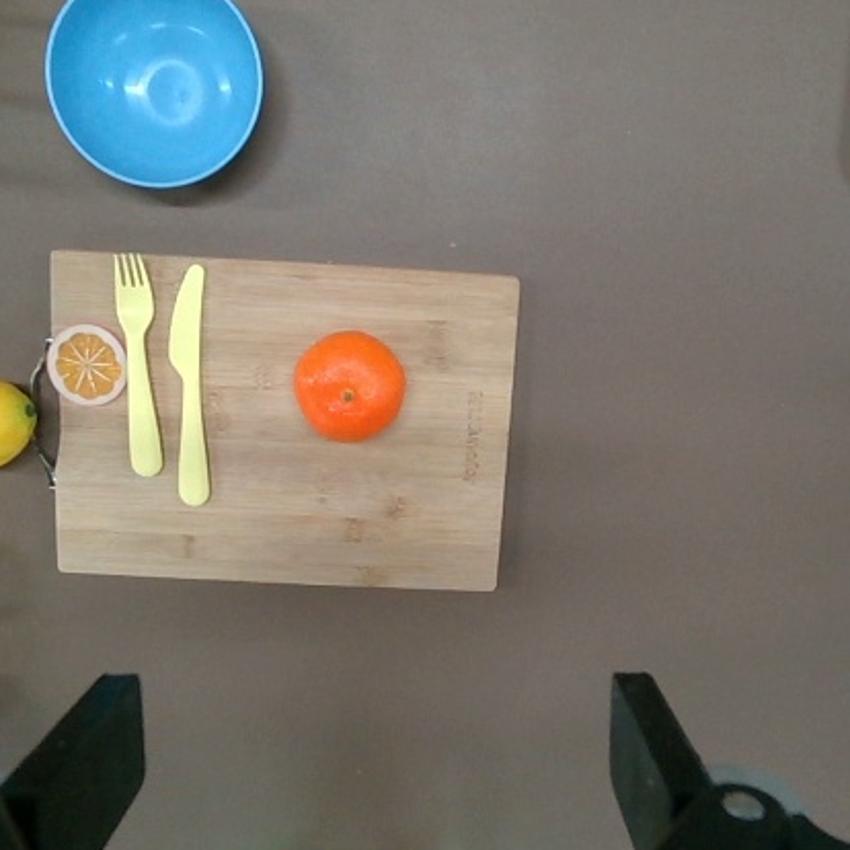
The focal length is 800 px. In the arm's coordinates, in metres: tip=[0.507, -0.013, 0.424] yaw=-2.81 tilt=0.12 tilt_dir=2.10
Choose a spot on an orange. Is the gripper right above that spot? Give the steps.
Orange: at (348, 376)
Going straight down, the gripper lands at: (400, 366)
Error right in the image ≈ -0.034 m
Error up in the image ≈ -0.002 m
Image right, in the arm's axes = (cos(yaw), sin(yaw)) = (cos(-2.81), sin(-2.81)) = (-0.946, -0.326)
Image up, in the arm's axes = (-sin(yaw), cos(yaw)) = (0.326, -0.946)
Move = error right × image right + error up × image up = -0.034 × (-0.946, -0.326) + (-0.002) × (0.326, -0.946) = (0.032, 0.013) m
Goal = tip + move = (0.507, -0.013) + (0.032, 0.013) = (0.539, 0.000) m
Length of the move = √(0.032² + 0.013²) = 0.035 m
Lined up (within 0.02 m)? 0.035 ≥ 0.02, so no
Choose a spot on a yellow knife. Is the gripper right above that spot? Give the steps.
Yellow knife: at (183, 341)
Going straight down, the gripper lands at: (400, 366)
Error right in the image ≈ -0.154 m
Error up in the image ≈ 0.017 m
Image right, in the arm's axes = (cos(yaw), sin(yaw)) = (cos(-2.81), sin(-2.81)) = (-0.946, -0.326)
Image up, in the arm's axes = (-sin(yaw), cos(yaw)) = (0.326, -0.946)
Move = error right × image right + error up × image up = -0.154 × (-0.946, -0.326) + 0.017 × (0.326, -0.946) = (0.151, 0.034) m
Goal = tip + move = (0.507, -0.013) + (0.151, 0.034) = (0.658, 0.021) m
Length of the move = √(0.151² + 0.034²) = 0.155 m
Lined up (within 0.02 m)? 0.155 ≥ 0.02, so no
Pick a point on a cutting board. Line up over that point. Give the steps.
Cutting board: at (393, 510)
Going straight down, the gripper lands at: (400, 366)
Error right in the image ≈ -0.009 m
Error up in the image ≈ -0.113 m
Image right, in the arm's axes = (cos(yaw), sin(yaw)) = (cos(-2.81), sin(-2.81)) = (-0.946, -0.326)
Image up, in the arm's axes = (-sin(yaw), cos(yaw)) = (0.326, -0.946)
Move = error right × image right + error up × image up = -0.009 × (-0.946, -0.326) + (-0.113) × (0.326, -0.946) = (-0.028, 0.110) m
Goal = tip + move = (0.507, -0.013) + (-0.028, 0.110) = (0.479, 0.097) m
Length of the move = √((-0.028)² + 0.110²) = 0.114 m
Lined up before the move (within 0.02 m)? 0.114 ≥ 0.02, so no
